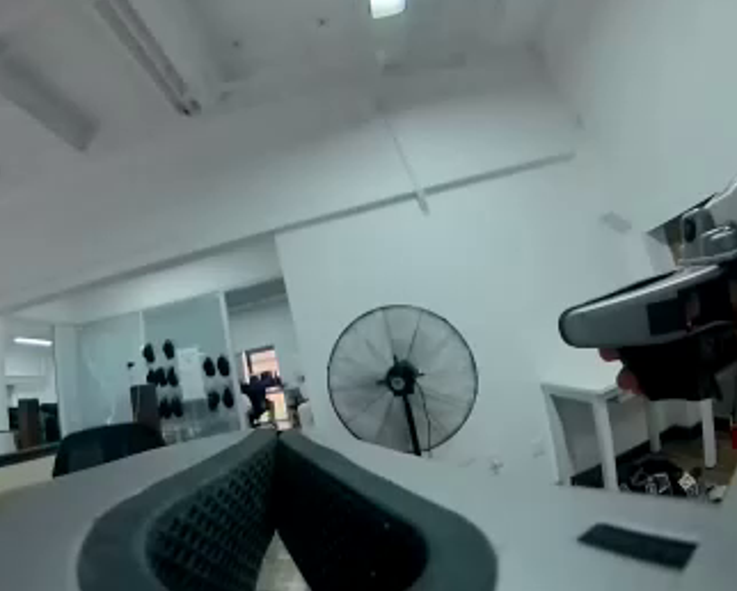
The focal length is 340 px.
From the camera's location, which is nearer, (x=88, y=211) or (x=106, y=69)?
(x=106, y=69)

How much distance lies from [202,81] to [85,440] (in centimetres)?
253.5

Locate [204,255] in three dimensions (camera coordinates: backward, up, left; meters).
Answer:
(-2.366, 0.293, 1.211)

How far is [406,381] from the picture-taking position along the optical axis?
1.892 m

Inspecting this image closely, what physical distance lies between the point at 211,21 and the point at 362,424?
281.2 centimetres

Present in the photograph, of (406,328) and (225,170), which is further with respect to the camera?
(225,170)

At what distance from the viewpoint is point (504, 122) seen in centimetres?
250.4

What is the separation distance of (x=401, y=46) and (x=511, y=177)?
4.315 ft

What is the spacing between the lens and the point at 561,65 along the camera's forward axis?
7.916 feet

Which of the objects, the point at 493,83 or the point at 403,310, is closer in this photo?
the point at 403,310

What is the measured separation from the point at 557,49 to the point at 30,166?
5.096 metres

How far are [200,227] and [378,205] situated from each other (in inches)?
51.63

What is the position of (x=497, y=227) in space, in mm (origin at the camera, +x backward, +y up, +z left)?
(-2397, 447, -899)

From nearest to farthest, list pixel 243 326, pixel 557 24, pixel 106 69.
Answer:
pixel 106 69
pixel 557 24
pixel 243 326

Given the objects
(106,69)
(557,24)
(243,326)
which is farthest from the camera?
(243,326)

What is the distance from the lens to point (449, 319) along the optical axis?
229.1cm

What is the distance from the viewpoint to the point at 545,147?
2.492 meters

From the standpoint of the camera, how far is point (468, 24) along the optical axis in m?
2.303

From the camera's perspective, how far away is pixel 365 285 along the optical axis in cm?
230.3

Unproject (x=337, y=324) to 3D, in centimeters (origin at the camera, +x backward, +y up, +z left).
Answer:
(-225.9, -18.8, 19.5)

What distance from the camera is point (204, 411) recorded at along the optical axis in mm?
3977

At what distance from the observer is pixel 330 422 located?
2.166 meters

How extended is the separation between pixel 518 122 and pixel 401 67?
3.335 feet
